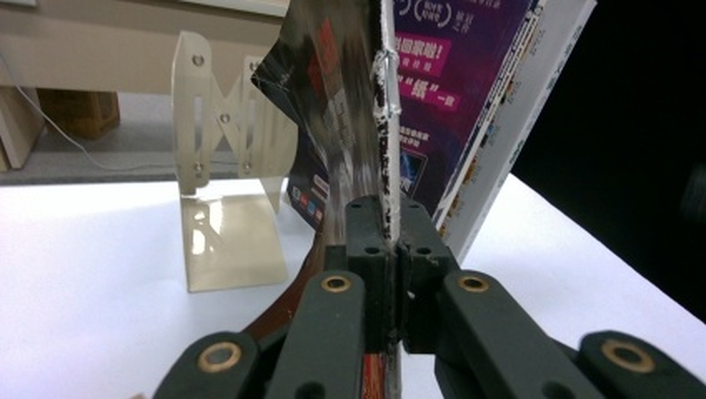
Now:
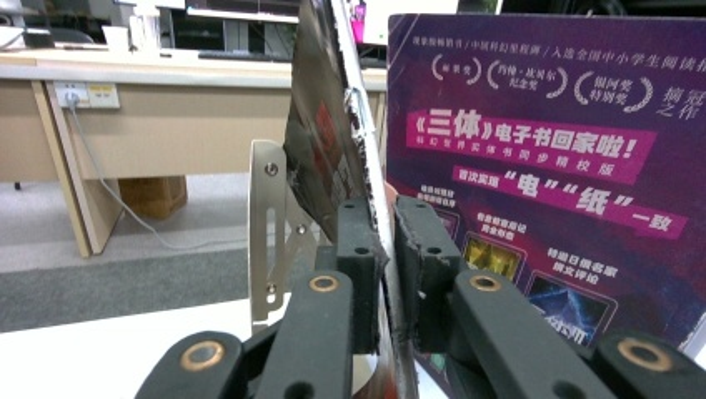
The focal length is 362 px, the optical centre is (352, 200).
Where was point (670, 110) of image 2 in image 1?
[458, 26]
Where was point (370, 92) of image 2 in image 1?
hidden
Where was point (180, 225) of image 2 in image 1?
[113, 146]
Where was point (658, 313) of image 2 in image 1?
[444, 160]
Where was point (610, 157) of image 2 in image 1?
[429, 58]
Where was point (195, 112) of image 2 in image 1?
[128, 23]
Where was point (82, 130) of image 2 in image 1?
out of view
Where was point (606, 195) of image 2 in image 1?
[426, 84]
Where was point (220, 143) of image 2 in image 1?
[157, 61]
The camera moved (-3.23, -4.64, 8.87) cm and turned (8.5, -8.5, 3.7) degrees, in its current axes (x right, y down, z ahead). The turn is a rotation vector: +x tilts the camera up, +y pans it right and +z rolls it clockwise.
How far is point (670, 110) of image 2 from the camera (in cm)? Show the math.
Same point in image 1: (458, 26)
Lens distortion: small
Without the rotation = (458, 26) rotated by (-8.5, 8.5, -3.7) degrees = (501, 73)
Parallax in x = 501 - 670 = -169 px
Pixels from centre = 501 - 352 = 149 px
Depth = (focal length * move right - pixels from centre * move ahead) / parallax = (362 * (-3.23) - 149 * 8.87) / (-169) = (-1169.26 - 1321.63) / (-169) = -2490.89 / (-169) = 14.7 cm
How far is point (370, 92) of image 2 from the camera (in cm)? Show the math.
Same point in image 1: hidden, so can't triangulate
Estimated depth ≈ 149.2 cm
